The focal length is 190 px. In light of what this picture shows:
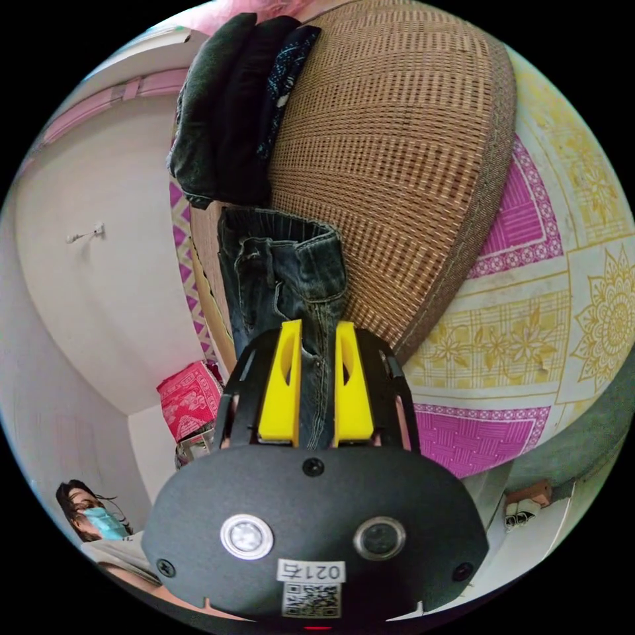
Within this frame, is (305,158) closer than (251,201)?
Yes

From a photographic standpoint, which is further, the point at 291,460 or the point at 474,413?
the point at 474,413

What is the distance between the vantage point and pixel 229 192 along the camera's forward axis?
0.660 feet

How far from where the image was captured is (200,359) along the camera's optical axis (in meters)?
2.470

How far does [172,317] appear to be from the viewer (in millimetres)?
1840

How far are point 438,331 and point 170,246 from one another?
2.131 metres

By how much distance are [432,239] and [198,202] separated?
0.275 meters

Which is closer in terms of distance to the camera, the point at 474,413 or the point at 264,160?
the point at 474,413

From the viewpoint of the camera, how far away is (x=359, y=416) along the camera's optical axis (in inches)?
2.57

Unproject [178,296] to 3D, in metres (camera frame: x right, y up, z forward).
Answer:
(-1.600, 0.297, 1.742)

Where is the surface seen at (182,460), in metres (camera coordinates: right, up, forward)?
(-1.961, -1.935, 1.793)

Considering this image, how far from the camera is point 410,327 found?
0.143m

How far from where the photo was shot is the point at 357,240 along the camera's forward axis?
0.156 meters

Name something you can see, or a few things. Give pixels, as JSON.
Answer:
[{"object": "person", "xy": [92, 516]}, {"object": "jeans", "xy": [316, 377]}]

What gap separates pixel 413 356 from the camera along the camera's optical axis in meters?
0.151

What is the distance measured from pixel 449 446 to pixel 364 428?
16.3 cm

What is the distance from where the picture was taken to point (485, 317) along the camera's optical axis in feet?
0.312

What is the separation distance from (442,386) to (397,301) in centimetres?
8.2
